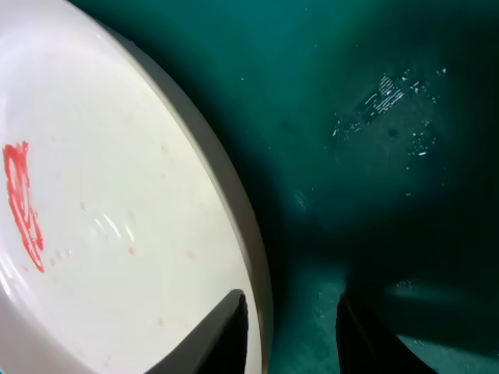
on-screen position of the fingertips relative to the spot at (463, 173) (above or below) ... below
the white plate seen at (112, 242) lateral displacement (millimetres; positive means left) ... +67
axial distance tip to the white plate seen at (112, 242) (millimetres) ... 33
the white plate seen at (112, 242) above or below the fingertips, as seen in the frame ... above
